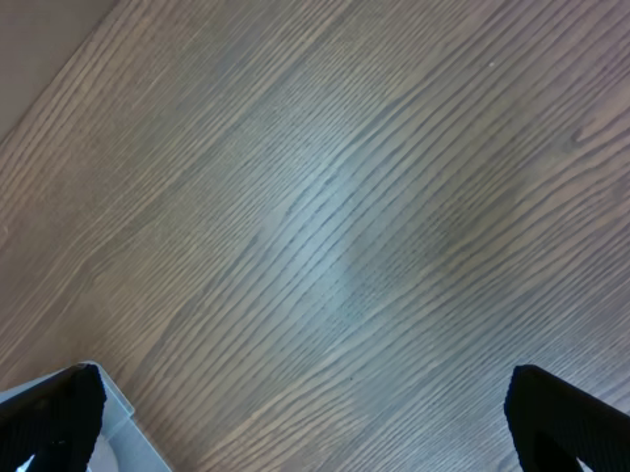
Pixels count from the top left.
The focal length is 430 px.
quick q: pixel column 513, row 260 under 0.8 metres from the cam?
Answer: Yes
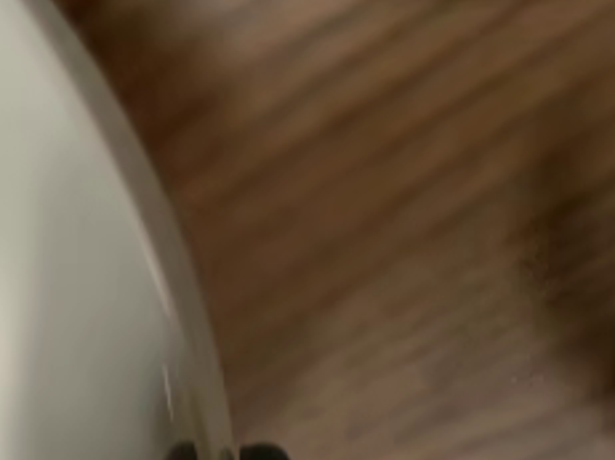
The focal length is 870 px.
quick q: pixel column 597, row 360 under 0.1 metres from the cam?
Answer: No
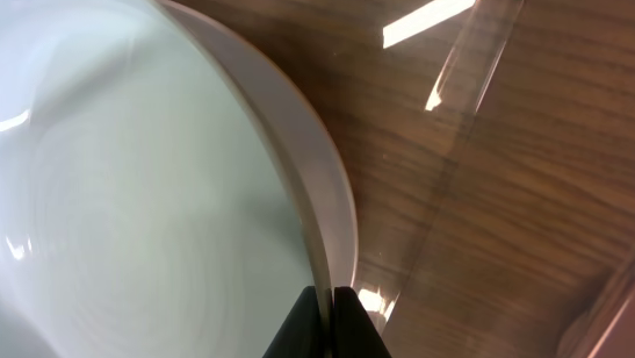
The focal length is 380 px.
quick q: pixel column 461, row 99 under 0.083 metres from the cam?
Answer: No
